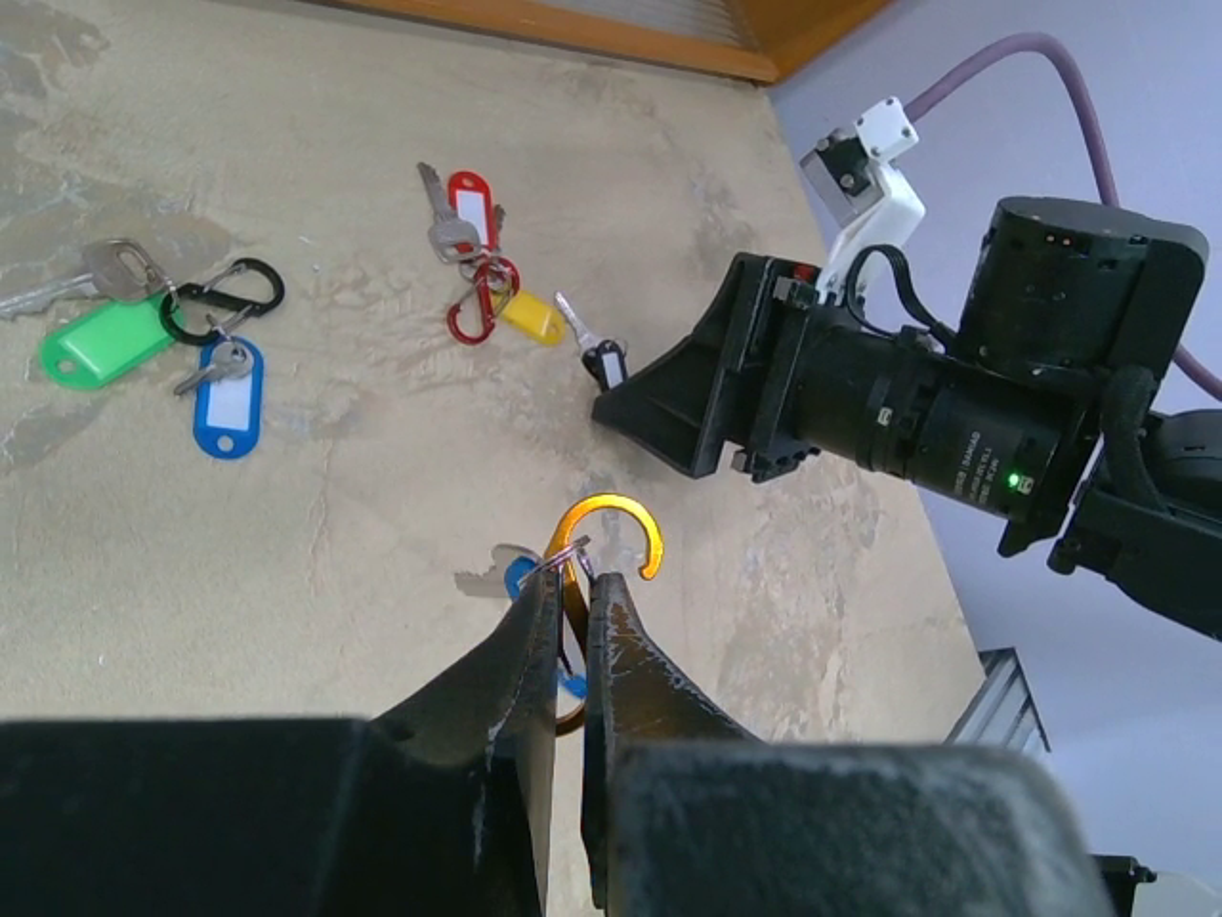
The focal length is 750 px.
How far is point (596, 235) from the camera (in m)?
0.442
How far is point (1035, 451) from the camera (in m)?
0.268
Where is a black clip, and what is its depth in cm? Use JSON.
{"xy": [193, 291], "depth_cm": 27.5}
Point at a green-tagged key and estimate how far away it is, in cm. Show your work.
Position in the image: (107, 342)
Edge pixels: (90, 314), (122, 373)
Span in the image = √((122 - 90)² + (373 - 314)²) = 67 px
Physical span ≈ 2.3 cm
Distance = focal length · physical span / span in the image = 750 · 2.3 / 67 = 25.7 cm
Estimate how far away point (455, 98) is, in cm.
39.2
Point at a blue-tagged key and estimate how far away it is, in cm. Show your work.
Position in the image: (226, 383)
Edge pixels: (219, 342), (219, 457)
Span in the image = 457 - 342 = 115 px
Physical span ≈ 4.4 cm
Distance = focal length · physical span / span in the image = 750 · 4.4 / 115 = 28.7 cm
